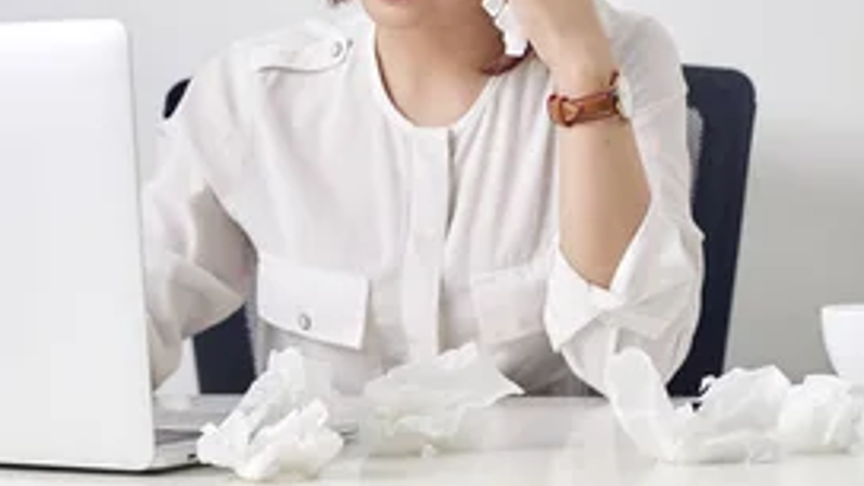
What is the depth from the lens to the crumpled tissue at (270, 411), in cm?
126.7
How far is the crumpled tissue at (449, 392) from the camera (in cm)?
139.6
